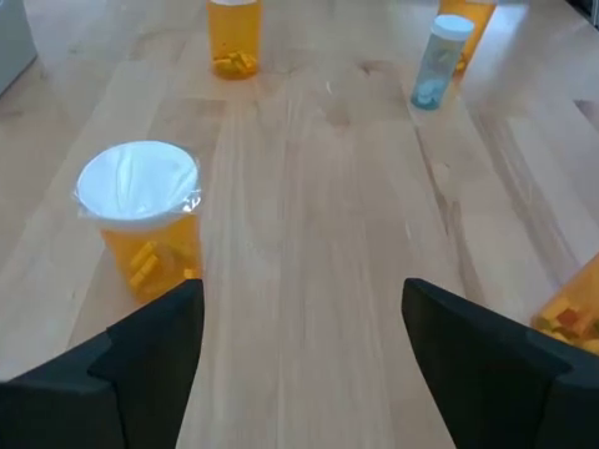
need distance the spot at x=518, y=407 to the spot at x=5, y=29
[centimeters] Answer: roughly 36.6cm
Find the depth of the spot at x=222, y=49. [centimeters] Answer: It's roughly 31.1cm from the lens.
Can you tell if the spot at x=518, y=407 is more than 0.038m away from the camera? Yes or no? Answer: yes
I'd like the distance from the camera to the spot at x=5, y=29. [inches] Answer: 10.8in from the camera.
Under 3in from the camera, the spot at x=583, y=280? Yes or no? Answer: no
